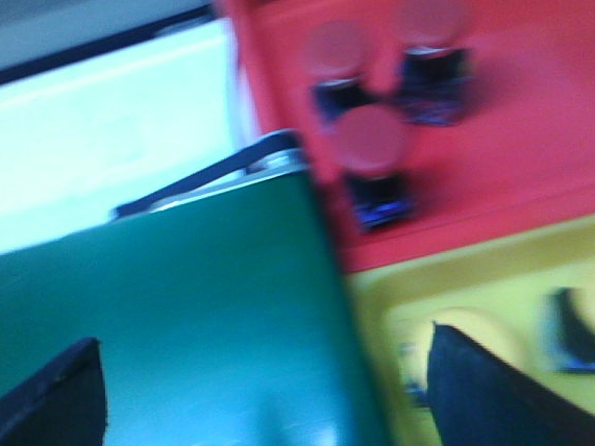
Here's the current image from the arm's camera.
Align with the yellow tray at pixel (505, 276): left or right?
Pretty sure it's right.
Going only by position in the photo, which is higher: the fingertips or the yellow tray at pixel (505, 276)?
The yellow tray at pixel (505, 276) is higher in the photo.
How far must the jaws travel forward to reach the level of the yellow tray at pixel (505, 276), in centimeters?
It's 14.8 cm.
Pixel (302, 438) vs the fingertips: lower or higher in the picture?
Pixel (302, 438) is lower in the picture.
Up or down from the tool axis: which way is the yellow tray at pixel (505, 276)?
Move the gripper down.
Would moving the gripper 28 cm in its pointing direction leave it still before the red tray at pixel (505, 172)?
No.
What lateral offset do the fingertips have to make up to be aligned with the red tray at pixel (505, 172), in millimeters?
From here, 135 mm to the right.
